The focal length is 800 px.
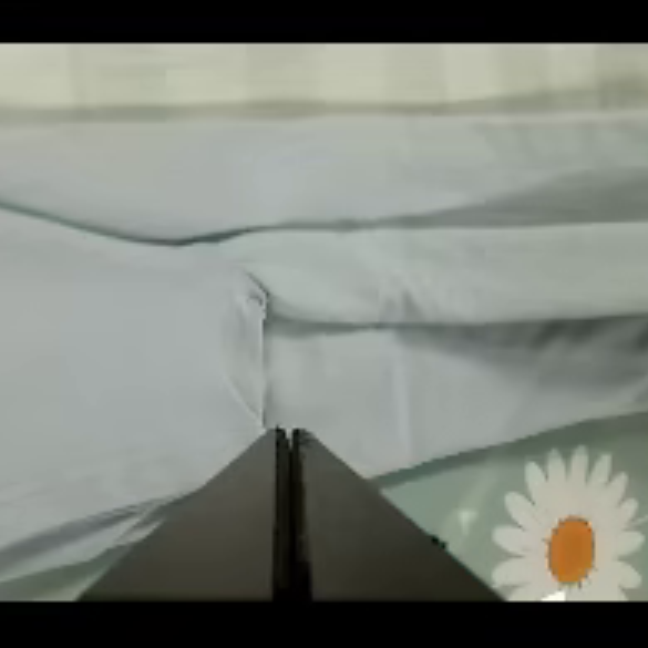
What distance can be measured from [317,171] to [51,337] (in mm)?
146

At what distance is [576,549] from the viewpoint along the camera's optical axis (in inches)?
17.82

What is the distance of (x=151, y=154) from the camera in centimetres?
33.4

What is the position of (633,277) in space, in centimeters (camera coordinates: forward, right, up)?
(48.9, 18.7, 2.8)

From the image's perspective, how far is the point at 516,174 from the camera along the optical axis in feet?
1.46

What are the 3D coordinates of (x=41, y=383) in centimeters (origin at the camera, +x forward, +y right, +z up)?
(30.6, -11.0, -2.3)

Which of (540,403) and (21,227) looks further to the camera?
(540,403)

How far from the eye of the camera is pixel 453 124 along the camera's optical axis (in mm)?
422

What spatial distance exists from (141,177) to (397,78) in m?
0.15

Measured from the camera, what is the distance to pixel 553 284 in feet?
1.49

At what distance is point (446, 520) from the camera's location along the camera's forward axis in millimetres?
406

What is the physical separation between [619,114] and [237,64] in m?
0.26

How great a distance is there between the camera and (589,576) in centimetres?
45.7

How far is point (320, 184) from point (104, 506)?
0.573 ft

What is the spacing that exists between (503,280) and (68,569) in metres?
0.26

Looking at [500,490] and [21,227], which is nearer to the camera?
[21,227]

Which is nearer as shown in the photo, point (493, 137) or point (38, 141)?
point (38, 141)

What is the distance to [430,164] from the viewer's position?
412 mm

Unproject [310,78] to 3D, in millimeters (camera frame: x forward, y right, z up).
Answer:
(377, -6, 116)

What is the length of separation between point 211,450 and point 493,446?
162mm

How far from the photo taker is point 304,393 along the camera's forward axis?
36.7cm
